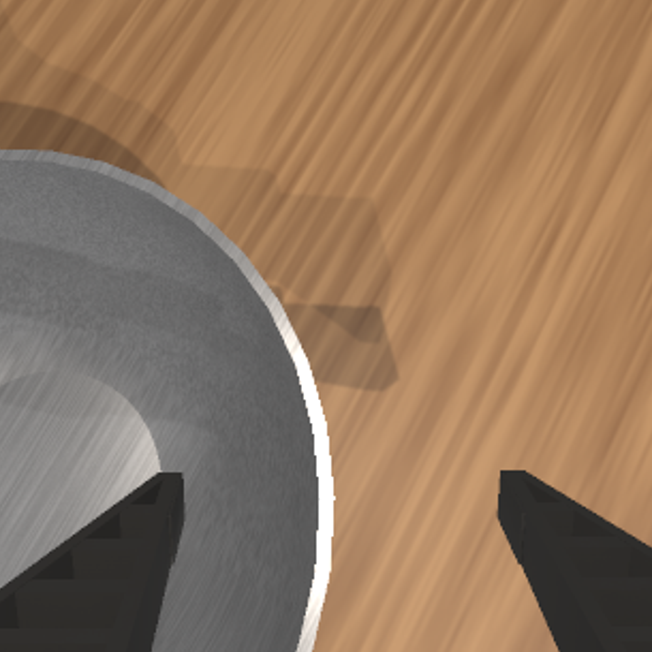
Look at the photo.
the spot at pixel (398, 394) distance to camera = 217 mm
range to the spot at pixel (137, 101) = 240 mm
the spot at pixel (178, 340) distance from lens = 210 mm
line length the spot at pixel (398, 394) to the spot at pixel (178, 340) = 65 mm
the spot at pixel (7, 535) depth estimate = 212 mm
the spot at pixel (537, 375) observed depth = 215 mm
